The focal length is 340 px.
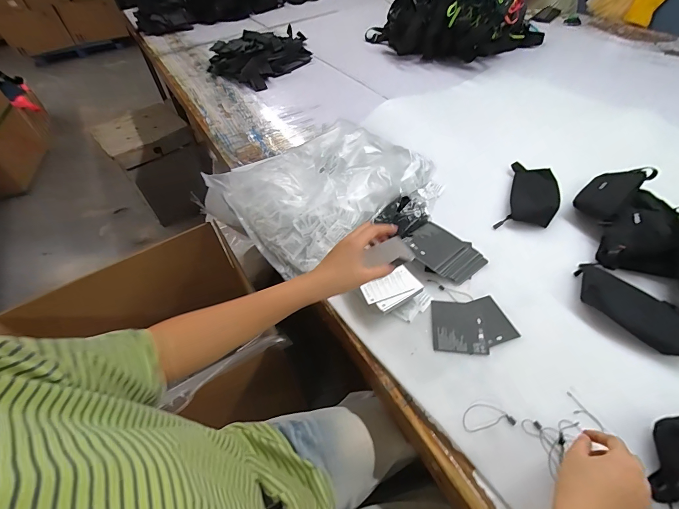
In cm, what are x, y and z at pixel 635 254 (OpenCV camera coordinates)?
(54.0, -0.1, 61.1)

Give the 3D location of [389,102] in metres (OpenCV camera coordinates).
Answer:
(0.160, -0.483, 1.065)

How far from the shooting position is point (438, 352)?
1.832 feet

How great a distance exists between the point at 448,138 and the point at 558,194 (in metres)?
0.499

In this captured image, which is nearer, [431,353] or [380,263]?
[380,263]

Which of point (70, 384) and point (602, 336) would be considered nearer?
point (70, 384)

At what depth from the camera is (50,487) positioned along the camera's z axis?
0.186 m

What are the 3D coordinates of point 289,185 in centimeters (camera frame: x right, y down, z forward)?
(-11.1, -15.2, 73.9)

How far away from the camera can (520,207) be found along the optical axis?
748mm

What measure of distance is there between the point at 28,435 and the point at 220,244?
96.0 centimetres

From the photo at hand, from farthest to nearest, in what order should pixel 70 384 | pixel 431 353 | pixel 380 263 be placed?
pixel 431 353
pixel 380 263
pixel 70 384

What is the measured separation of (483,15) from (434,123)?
48.8 cm

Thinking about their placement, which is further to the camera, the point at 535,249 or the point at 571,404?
the point at 535,249

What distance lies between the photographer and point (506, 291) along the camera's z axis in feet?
2.071

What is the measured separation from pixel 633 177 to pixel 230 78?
1.379 m

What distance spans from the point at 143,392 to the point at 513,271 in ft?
2.098

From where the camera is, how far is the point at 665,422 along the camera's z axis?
454 millimetres

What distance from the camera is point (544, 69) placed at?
126.2 centimetres

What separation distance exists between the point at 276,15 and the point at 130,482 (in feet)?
8.155

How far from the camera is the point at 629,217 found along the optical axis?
664 mm

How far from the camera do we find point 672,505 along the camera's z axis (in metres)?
0.414

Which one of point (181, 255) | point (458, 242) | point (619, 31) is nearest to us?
point (458, 242)

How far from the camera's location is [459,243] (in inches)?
26.29
